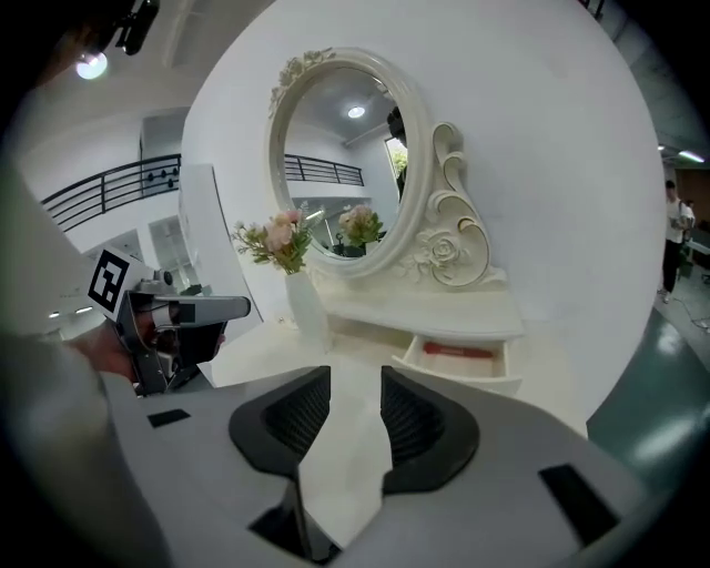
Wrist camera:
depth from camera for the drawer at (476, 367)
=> 23.3 cm.
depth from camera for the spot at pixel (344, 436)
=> 19.8 cm.
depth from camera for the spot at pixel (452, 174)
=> 24.0 cm.
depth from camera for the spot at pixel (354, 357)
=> 36.0 cm.
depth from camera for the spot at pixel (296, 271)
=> 34.8 cm.
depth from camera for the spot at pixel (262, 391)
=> 6.2 cm.
